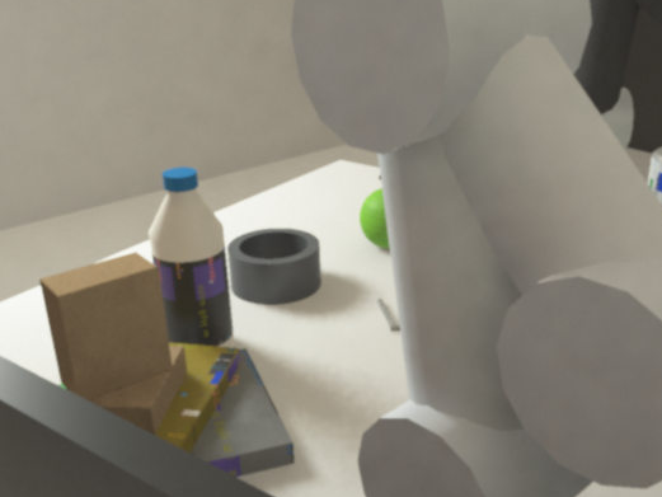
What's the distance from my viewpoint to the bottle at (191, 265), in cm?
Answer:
roughly 71.7 centimeters
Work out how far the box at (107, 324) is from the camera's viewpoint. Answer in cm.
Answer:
roughly 58.6 centimeters
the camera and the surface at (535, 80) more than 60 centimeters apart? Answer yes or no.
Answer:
no
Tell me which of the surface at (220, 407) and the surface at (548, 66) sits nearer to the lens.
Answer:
the surface at (548, 66)
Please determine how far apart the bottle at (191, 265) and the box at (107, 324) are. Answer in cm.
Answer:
roughly 14.2 centimeters
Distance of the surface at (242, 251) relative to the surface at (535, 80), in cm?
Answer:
roughly 59.7 centimeters
